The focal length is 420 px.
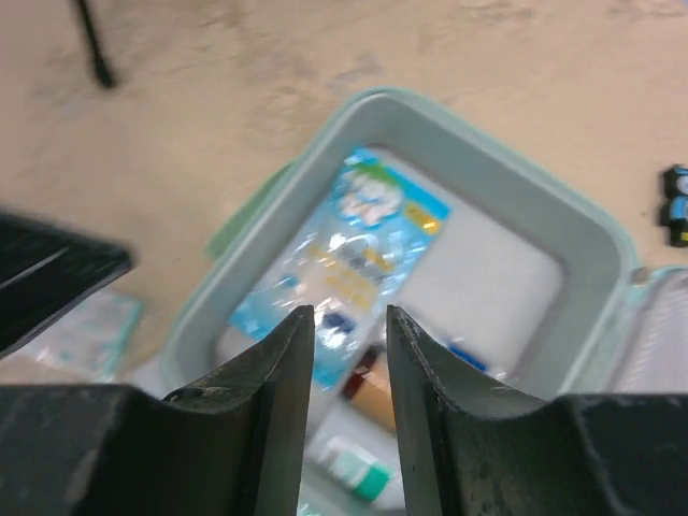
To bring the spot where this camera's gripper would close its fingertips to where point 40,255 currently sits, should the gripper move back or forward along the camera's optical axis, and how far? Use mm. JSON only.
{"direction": "forward", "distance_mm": 28}

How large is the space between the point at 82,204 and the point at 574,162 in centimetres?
43.2

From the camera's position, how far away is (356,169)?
0.34m

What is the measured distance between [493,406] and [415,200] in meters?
0.31

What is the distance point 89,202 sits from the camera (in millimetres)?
359

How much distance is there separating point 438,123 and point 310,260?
0.453 ft

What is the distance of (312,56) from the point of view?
39.6 centimetres

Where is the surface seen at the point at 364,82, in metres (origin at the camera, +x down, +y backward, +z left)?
(-0.169, -0.390, -0.011)

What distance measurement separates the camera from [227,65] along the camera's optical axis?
39.2 cm

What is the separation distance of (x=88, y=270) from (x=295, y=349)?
0.450 feet

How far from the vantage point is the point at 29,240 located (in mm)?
175

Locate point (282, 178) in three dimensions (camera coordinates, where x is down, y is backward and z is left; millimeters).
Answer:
(-56, -277, 46)

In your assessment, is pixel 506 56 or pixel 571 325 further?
pixel 506 56

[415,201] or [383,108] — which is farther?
[415,201]

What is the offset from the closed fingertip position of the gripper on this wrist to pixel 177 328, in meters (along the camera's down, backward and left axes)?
(0.021, -0.110, 0.106)

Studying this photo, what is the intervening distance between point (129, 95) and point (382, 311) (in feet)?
0.99

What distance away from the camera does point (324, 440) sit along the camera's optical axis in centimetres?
27.1

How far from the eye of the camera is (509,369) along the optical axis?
0.33 m

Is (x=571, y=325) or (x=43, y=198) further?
(x=43, y=198)

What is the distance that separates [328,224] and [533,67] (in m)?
0.25

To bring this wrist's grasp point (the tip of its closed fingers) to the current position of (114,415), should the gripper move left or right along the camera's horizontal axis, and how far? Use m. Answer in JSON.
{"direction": "left", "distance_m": 0.018}

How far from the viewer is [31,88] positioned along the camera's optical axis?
15.10 inches

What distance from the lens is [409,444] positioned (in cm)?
9.7

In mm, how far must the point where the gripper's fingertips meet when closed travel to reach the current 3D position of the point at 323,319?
177

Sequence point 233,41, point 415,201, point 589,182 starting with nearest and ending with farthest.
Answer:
point 415,201
point 589,182
point 233,41

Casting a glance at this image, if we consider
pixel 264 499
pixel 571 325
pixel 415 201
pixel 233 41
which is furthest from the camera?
pixel 233 41

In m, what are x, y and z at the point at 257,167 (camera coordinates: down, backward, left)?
(-0.085, -0.369, 0.083)
